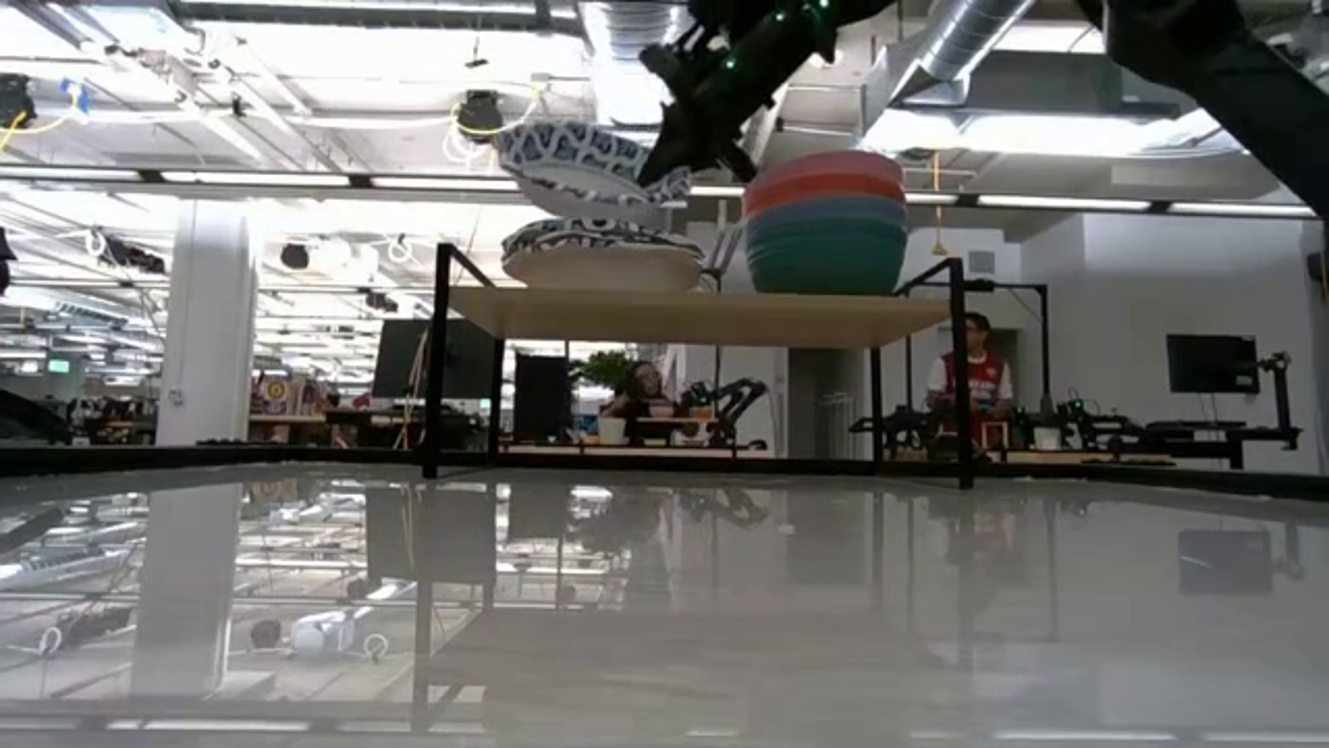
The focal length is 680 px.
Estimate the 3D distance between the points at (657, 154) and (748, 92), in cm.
10.2
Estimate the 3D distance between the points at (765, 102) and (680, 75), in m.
0.108
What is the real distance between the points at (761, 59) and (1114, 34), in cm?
27.3
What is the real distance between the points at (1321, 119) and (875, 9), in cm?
33.7
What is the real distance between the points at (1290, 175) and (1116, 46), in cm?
14.8
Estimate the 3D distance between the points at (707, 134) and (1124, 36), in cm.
33.9
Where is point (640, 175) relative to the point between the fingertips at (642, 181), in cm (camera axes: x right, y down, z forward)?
-0.2, -0.4, -0.6
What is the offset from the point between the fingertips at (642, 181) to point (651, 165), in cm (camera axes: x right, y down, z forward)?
0.9, -1.2, -1.5
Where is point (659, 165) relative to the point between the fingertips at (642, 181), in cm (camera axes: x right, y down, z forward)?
1.7, -1.0, -2.3
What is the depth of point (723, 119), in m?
0.630
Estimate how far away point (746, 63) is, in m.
0.617
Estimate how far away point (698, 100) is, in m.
0.629
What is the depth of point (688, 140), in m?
0.629
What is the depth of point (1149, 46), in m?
0.465
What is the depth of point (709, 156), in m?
0.655
